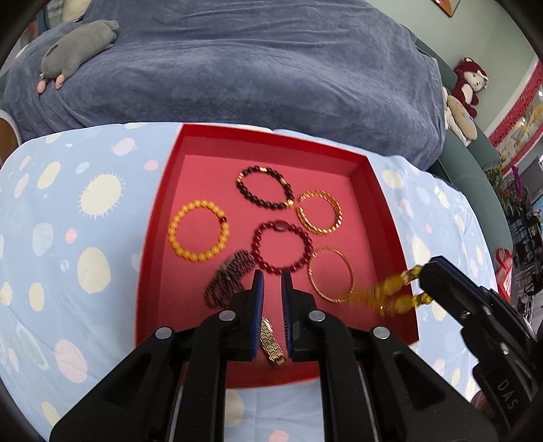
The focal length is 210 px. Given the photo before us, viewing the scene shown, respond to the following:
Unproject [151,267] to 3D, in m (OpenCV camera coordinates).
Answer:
(-0.095, 0.036, 0.142)

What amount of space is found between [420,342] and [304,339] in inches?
9.92

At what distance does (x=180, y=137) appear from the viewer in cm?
19.5

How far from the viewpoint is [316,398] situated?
14.1 cm

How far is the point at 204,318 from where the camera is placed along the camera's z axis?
15.9 cm

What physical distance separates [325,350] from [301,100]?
2.426 ft

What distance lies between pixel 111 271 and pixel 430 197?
21.47 inches

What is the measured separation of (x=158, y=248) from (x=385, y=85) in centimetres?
116.5

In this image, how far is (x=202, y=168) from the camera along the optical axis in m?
0.234

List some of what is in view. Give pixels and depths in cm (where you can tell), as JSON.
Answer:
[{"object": "spotted blue cloth", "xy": [68, 211]}, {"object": "gold chain bracelet", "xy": [319, 213]}, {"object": "thin gold bangle", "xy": [331, 274]}, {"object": "dark coiled bracelet", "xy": [229, 282]}, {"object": "red bead bracelet", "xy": [282, 247]}, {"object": "red tray", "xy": [388, 219], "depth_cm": 21.5}]

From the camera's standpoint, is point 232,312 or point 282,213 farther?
point 282,213

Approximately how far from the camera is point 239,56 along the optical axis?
21.99 inches

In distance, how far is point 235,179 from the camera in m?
0.239

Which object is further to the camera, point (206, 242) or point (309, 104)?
point (309, 104)

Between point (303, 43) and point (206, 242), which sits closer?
point (206, 242)

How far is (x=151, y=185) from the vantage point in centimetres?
20.9

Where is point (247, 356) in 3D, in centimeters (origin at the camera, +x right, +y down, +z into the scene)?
(-0.9, 5.1, 6.6)

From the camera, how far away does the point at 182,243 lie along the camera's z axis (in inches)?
7.33
